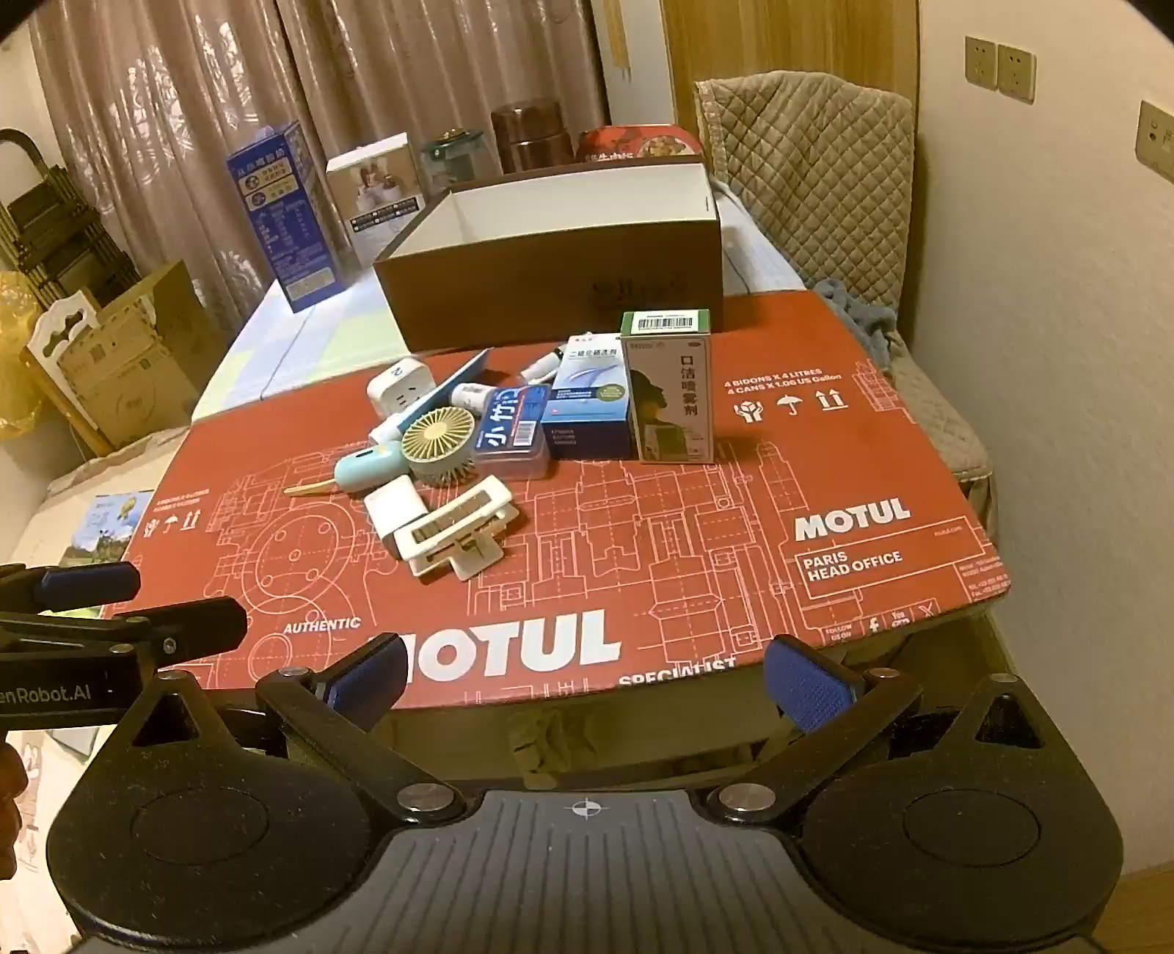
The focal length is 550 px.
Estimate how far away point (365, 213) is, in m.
0.704
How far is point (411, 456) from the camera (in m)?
0.412
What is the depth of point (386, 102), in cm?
124.4
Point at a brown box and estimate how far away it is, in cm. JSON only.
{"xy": [548, 253], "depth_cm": 46.0}
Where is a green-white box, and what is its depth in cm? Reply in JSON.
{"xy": [666, 346], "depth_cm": 32.4}
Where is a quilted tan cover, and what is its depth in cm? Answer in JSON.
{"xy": [813, 150], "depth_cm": 73.4}
